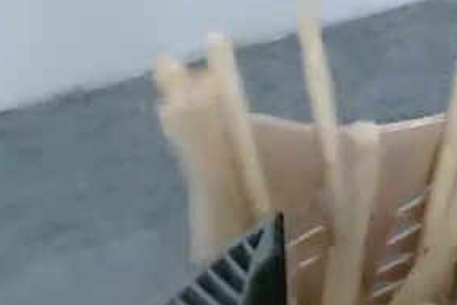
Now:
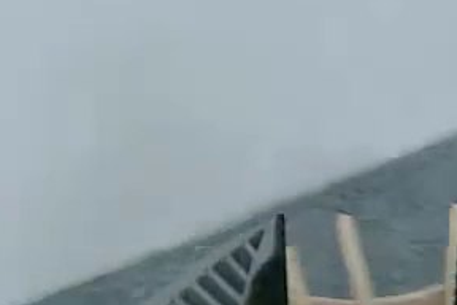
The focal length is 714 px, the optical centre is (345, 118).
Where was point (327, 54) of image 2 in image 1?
out of view
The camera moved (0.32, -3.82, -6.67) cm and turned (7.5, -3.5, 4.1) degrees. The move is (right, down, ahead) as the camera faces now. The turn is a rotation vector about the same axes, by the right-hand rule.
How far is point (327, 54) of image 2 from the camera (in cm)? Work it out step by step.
Same point in image 1: out of view, so can't triangulate
Depth ≈ 47.5 cm
